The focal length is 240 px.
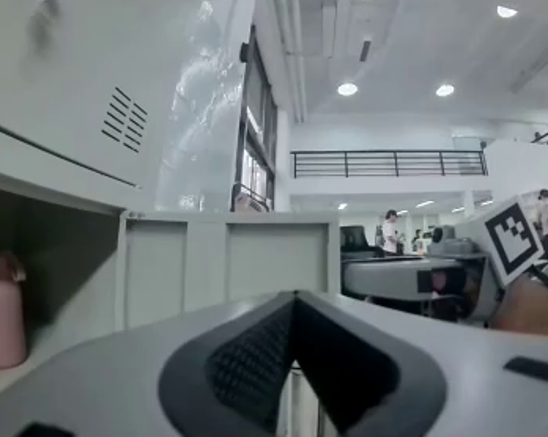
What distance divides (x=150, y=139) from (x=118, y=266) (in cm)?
16.9

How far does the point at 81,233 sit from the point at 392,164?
6554 mm

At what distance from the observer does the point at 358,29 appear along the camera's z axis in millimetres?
3333

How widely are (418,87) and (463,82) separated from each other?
3.985 feet

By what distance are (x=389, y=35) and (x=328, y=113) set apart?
287.9 cm

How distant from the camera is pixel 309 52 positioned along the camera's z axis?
4020 millimetres

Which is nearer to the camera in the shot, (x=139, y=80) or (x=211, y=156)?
(x=139, y=80)

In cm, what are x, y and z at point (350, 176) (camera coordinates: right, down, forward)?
(199.4, -106.5, 591.9)

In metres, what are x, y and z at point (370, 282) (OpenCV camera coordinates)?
(0.081, 0.056, 0.193)

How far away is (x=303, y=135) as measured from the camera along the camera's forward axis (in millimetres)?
6228

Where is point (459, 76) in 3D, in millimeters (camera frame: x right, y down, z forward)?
(4345, -3212, 3979)

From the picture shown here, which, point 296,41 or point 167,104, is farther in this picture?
point 296,41

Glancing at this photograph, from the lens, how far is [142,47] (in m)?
0.242

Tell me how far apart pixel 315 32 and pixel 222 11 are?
3.068m

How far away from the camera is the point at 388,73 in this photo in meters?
4.352

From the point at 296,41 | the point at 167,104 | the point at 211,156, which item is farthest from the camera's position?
the point at 296,41

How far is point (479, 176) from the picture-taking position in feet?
16.475

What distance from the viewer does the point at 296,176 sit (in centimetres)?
624.3

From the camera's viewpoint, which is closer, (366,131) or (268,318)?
(268,318)

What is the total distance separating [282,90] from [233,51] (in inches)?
137.04

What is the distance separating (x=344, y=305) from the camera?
0.096 meters

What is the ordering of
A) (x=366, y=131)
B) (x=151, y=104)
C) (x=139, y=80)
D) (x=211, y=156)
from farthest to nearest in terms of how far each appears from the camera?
1. (x=366, y=131)
2. (x=211, y=156)
3. (x=151, y=104)
4. (x=139, y=80)

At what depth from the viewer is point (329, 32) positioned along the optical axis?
3.479 m
